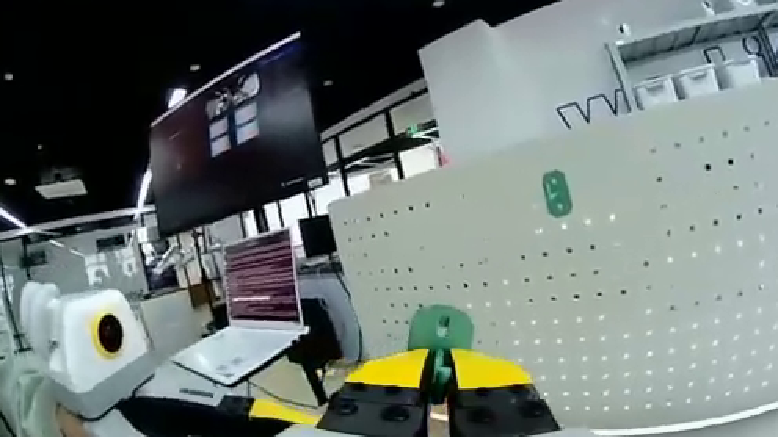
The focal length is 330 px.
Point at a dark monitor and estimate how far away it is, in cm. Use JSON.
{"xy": [314, 229], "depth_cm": 279.1}
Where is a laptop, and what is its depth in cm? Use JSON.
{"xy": [259, 263], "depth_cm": 74.9}
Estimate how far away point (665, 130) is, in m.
0.24
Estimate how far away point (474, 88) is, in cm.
284.8
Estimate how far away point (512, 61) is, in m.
2.74
